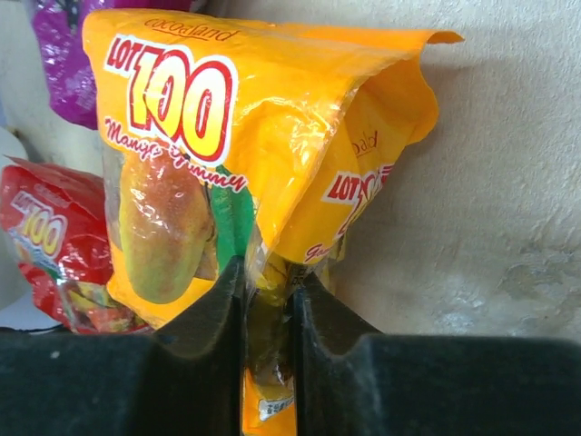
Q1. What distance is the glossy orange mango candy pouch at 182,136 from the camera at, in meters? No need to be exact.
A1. ~0.12 m

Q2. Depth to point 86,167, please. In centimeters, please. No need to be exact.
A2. ~38 cm

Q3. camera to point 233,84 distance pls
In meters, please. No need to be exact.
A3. ~0.10 m

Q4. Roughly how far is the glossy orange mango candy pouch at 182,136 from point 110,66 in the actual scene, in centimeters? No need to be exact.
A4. ~4 cm

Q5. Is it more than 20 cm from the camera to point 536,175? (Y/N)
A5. N

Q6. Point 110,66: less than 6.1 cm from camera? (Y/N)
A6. N

